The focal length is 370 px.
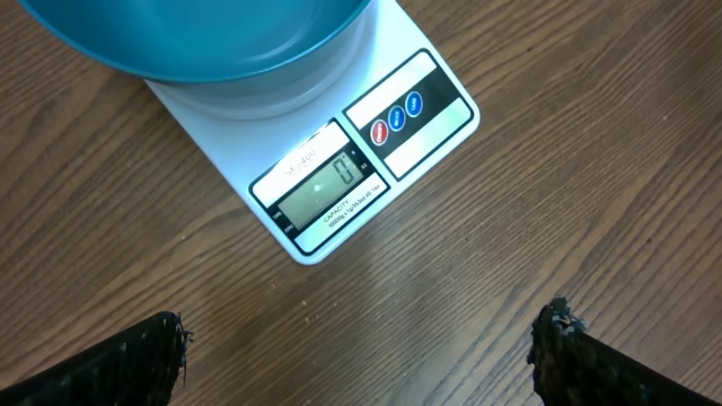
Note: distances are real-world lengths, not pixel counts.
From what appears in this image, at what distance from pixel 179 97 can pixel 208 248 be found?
93 millimetres

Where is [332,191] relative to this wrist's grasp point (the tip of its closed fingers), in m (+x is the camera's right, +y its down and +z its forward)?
(-0.018, -0.041, 0.128)

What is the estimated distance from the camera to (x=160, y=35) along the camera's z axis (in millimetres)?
200

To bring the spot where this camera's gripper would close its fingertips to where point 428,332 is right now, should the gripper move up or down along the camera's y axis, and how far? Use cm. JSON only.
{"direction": "down", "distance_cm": 5.0}

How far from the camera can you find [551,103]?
0.841 ft

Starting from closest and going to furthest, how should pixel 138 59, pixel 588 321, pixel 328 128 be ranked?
pixel 138 59 < pixel 328 128 < pixel 588 321

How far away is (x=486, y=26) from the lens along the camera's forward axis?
25.7cm

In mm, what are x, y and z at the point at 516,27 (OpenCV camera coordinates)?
(109, -125, 258)

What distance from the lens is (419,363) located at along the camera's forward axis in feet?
0.782

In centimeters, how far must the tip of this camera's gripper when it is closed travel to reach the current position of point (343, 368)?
15.7

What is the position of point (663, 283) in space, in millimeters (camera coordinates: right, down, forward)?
(211, 56, 254)

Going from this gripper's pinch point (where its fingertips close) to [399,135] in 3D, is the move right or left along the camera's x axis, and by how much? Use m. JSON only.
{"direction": "right", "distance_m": 0.024}

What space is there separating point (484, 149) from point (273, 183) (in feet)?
0.467

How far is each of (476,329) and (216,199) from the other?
19.1cm

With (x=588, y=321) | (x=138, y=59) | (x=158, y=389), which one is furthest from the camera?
(x=588, y=321)

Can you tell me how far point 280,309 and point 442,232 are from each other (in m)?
0.117

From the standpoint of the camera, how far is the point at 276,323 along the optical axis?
0.233 meters

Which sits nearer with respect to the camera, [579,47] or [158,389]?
[158,389]

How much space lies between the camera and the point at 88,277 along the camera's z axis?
0.743 feet

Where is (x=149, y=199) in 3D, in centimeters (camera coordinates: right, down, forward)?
(-13.6, -0.3, 23.2)

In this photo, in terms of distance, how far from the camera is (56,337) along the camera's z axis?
0.731ft

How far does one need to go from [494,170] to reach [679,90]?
6.04 inches

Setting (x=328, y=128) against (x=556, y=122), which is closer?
(x=328, y=128)

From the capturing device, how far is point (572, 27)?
0.858ft

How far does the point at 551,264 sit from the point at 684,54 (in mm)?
186

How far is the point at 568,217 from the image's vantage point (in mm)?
252

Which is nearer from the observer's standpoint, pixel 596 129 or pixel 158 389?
pixel 158 389
